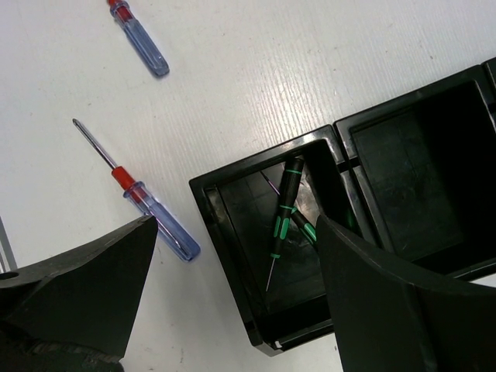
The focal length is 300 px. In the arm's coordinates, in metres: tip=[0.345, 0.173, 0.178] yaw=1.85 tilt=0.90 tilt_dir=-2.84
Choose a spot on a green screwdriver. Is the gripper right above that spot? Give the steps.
Green screwdriver: pixel (293, 168)
Where the gripper would land: (245, 208)
Gap right in the image ~ 0.046 m
Gap up in the image ~ 0.039 m
Image right, in the arm's axes = (cos(yaw), sin(yaw)) = (cos(1.85), sin(1.85)) = (-0.276, 0.961)
Image up, in the arm's axes = (-sin(yaw), cos(yaw)) = (-0.961, -0.276)
Move = gap right * image right + gap up * image up = 0.046 * (-0.276, 0.961) + 0.039 * (-0.961, -0.276) = (-0.050, 0.033) m
Target = tip + move = (0.345, 0.173) + (-0.050, 0.033) = (0.295, 0.206) m
Length of the move = sqrt((-0.050)**2 + 0.033**2) = 0.060 m
Lined up (within 0.02 m)? 0.060 >= 0.02, so no
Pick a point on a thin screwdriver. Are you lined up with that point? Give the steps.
Thin screwdriver: pixel (174, 235)
Where the gripper would land: (245, 208)
Gap right in the image ~ -0.070 m
Gap up in the image ~ -0.028 m
Image right, in the arm's axes = (cos(yaw), sin(yaw)) = (cos(1.85), sin(1.85)) = (-0.276, 0.961)
Image up, in the arm's axes = (-sin(yaw), cos(yaw)) = (-0.961, -0.276)
Move = gap right * image right + gap up * image up = -0.070 * (-0.276, 0.961) + (-0.028) * (-0.961, -0.276) = (0.046, -0.060) m
Target = tip + move = (0.345, 0.173) + (0.046, -0.060) = (0.391, 0.113) m
Length of the move = sqrt(0.046**2 + (-0.060)**2) = 0.076 m
Lined up (within 0.02 m)? 0.076 >= 0.02, so no
